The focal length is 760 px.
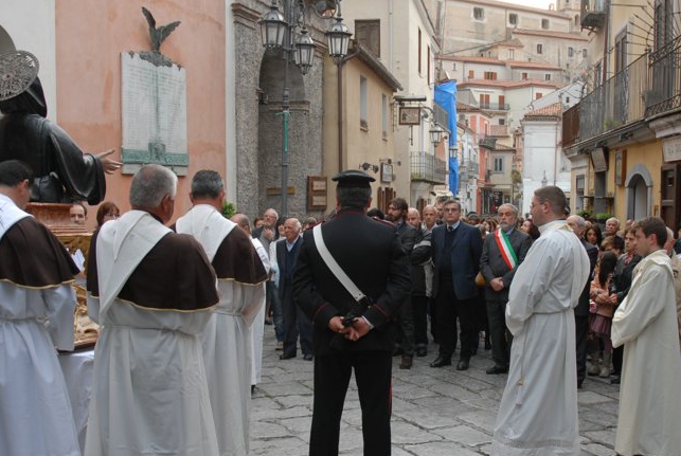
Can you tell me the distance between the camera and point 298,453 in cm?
559

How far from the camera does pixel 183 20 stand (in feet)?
41.9

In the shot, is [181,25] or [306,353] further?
[181,25]

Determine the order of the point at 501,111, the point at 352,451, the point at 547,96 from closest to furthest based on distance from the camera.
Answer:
1. the point at 352,451
2. the point at 547,96
3. the point at 501,111

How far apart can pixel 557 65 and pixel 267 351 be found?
73.0 metres

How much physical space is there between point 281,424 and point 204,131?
808cm

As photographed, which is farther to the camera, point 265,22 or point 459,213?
point 265,22

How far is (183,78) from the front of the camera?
41.7 ft

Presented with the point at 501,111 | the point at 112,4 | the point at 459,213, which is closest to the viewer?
the point at 459,213

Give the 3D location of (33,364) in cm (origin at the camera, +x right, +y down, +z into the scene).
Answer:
(-153, 68, 387)

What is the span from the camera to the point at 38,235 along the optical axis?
155 inches

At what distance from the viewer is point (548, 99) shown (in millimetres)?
48958

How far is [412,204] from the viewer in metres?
35.9

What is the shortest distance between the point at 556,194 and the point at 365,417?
2.13 meters

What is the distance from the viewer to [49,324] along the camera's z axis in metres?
4.03

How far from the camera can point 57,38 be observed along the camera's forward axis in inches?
386

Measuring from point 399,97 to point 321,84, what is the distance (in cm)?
1050

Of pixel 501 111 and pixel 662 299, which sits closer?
pixel 662 299

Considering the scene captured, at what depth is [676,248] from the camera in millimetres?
9064

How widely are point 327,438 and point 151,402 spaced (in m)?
1.18

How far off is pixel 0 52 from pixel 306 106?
958 cm

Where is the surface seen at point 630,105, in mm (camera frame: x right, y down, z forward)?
(6220, -2636, 15919)

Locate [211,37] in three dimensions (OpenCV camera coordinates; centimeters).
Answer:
(-226, -335, 1365)
